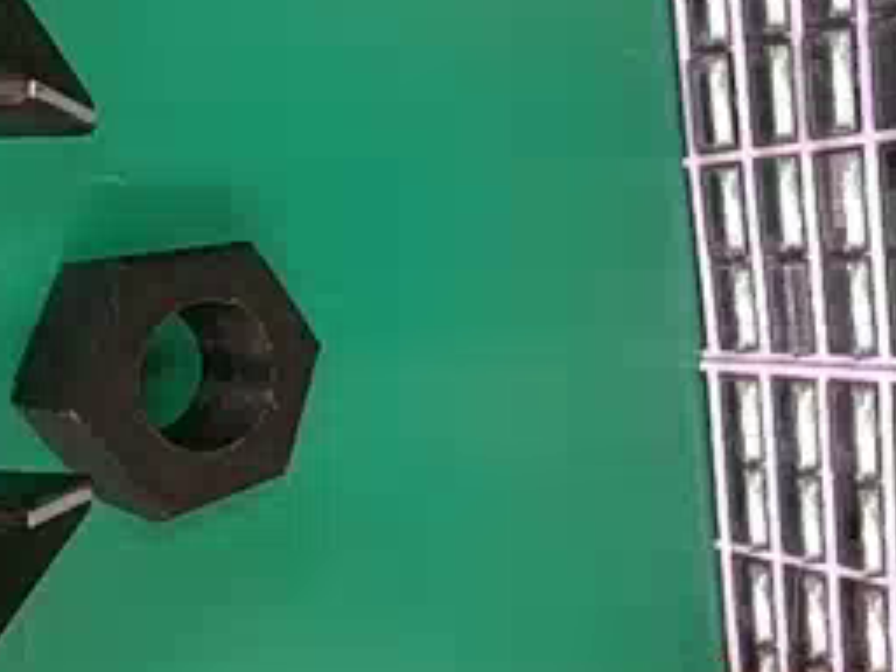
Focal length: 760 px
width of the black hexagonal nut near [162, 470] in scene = 9.9 cm
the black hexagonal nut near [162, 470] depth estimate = 24.1 cm
